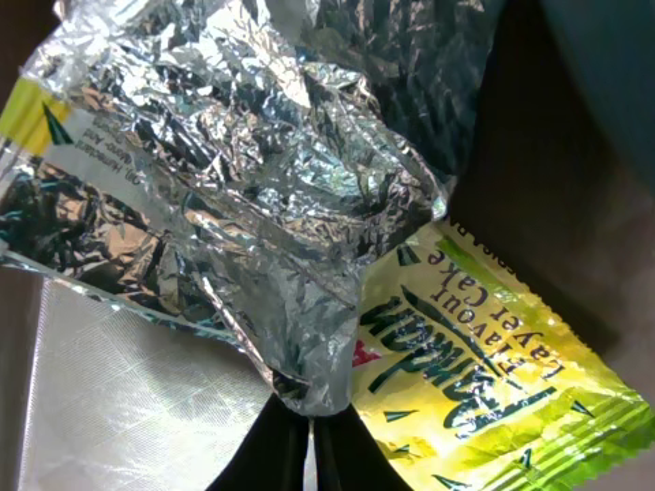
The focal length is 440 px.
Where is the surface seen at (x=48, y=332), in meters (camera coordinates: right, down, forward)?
(-0.059, 0.018, 0.090)

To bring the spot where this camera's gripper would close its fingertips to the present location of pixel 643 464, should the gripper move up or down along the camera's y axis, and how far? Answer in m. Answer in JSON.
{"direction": "down", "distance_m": 0.021}

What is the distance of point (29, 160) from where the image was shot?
0.064 meters

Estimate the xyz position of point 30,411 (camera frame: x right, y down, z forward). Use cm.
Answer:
(-6.6, 3.7, 9.4)

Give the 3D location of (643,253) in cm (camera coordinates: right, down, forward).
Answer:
(6.8, 0.2, 9.8)

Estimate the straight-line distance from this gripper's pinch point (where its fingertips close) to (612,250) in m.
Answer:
0.074

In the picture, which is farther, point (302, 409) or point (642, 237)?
point (642, 237)

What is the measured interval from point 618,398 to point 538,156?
0.050 metres

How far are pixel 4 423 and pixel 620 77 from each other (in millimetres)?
145

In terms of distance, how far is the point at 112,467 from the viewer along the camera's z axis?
101 millimetres

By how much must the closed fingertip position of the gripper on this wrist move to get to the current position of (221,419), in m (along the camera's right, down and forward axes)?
(-0.018, 0.006, 0.005)

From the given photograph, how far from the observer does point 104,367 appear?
0.306 ft

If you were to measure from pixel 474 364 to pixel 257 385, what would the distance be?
0.152 feet

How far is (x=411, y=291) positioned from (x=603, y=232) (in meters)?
0.044

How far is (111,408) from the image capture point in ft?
0.316

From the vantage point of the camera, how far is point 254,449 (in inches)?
2.49

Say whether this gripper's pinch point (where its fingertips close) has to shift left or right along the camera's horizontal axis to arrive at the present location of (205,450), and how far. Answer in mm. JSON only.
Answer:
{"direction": "left", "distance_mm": 22}

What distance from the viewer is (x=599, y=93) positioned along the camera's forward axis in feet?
0.287

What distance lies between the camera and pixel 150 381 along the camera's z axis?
9.5 cm

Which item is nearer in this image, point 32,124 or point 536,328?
point 32,124

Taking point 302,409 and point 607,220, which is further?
point 607,220

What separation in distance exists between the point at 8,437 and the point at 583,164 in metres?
0.135

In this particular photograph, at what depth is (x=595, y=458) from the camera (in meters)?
0.090

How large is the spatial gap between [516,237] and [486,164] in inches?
0.68

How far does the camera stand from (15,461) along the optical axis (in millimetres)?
97
